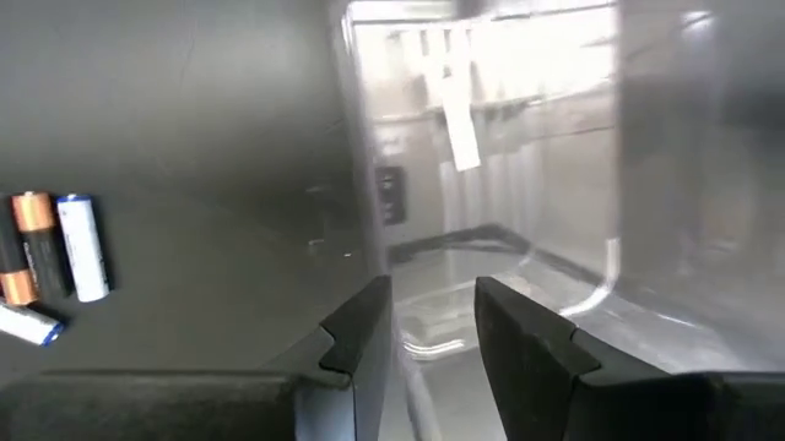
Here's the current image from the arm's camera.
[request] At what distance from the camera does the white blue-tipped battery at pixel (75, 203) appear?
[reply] Roughly 15.5 cm.
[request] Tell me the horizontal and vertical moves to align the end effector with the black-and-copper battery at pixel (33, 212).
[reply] Left 14.7 cm, up 0.9 cm.
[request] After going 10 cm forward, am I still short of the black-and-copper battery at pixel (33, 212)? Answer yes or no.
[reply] No.
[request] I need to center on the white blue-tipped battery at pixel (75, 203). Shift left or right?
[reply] Left.
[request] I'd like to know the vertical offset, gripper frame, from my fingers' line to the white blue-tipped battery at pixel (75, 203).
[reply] Up 1.0 cm.
